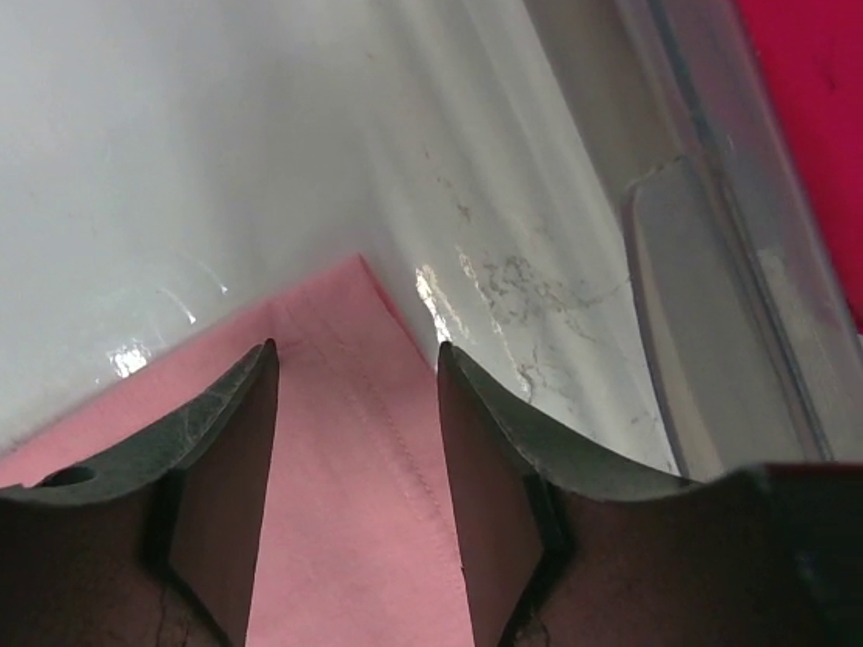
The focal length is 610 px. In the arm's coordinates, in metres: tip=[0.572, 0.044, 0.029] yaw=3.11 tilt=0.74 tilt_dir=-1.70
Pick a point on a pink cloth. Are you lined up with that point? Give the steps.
Pink cloth: at (357, 568)
Going straight down, the gripper lands at: (352, 350)
Offset right in the image ≈ 0.002 m
Offset up in the image ≈ -0.064 m
Image right, in the arm's axes = (cos(yaw), sin(yaw)) = (cos(3.11), sin(3.11)) = (-1.000, 0.032)
Image up, in the arm's axes = (-sin(yaw), cos(yaw)) = (-0.032, -1.000)
Move = offset right * image right + offset up * image up = 0.002 * (-1.000, 0.032) + (-0.064) * (-0.032, -1.000) = (0.000, 0.064) m
Target = tip + move = (0.572, 0.044) + (0.000, 0.064) = (0.572, 0.108) m
Distance to move = sqrt(0.000^2 + 0.064^2) = 0.064 m
Lined up (within 0.02 m)? 0.064 >= 0.02, so no
